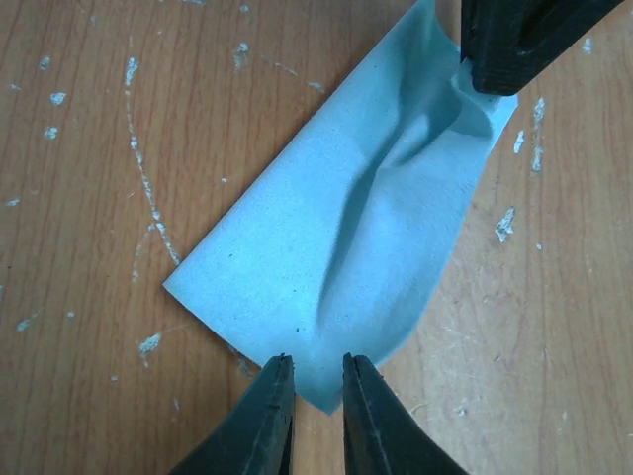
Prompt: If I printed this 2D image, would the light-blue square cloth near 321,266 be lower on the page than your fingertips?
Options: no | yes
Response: no

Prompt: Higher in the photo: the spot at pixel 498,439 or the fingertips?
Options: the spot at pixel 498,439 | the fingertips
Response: the fingertips

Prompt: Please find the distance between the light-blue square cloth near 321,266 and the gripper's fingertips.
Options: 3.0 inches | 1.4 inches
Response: 1.4 inches

